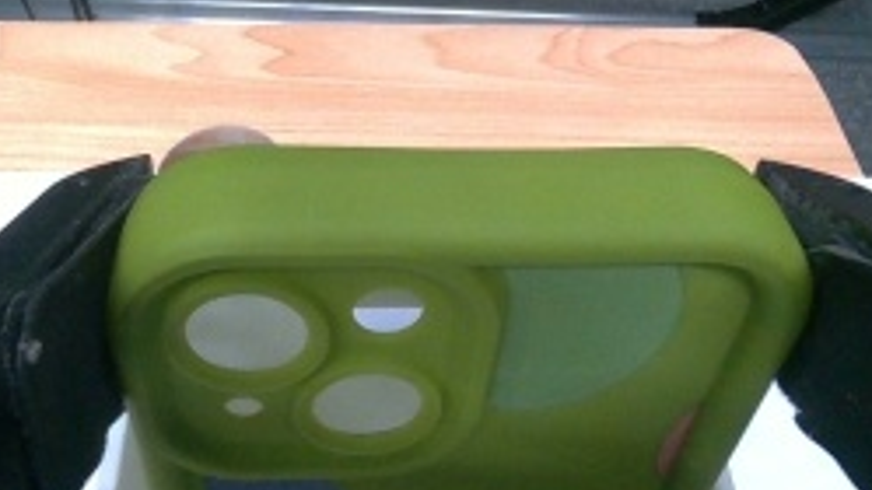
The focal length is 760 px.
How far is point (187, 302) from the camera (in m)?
0.074
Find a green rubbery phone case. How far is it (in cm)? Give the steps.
Pixel: (450, 341)
Edges: (120, 365), (775, 365)
Size in the image = 775 - 120 = 655 px
Actual size ≈ 6.9 cm
Distance from the camera = focal length * actual size / size in the image = 760 * 6.9 / 655 = 8.0 cm
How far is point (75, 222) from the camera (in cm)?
7.7
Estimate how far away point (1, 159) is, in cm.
29.5
